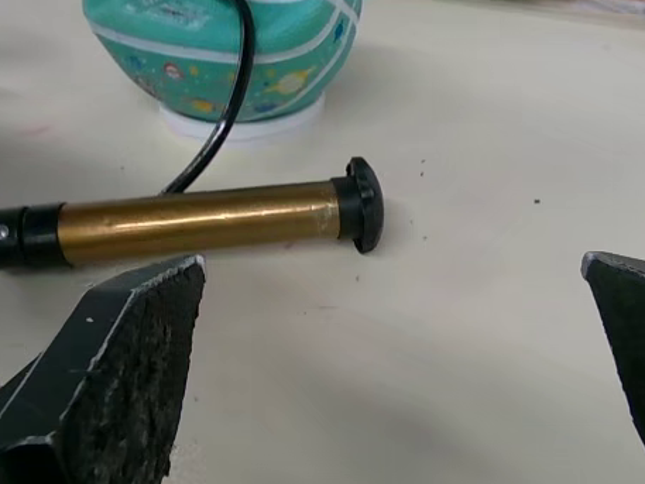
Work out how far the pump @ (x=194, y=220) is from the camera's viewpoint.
26.1 centimetres
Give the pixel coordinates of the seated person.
not in the image
